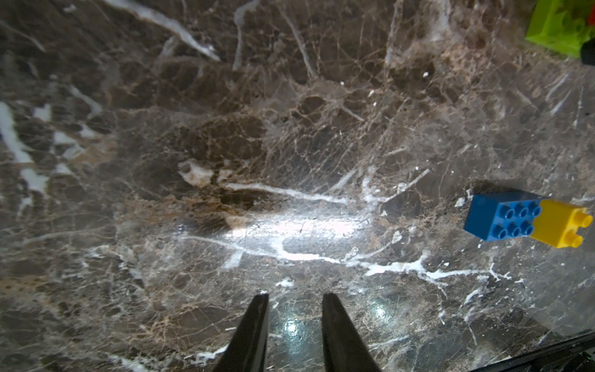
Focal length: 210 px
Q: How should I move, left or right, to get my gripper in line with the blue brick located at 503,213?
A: right
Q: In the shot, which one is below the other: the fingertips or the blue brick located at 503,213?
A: the fingertips
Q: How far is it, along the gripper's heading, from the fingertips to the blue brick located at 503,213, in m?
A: 0.072
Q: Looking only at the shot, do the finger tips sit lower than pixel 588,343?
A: no
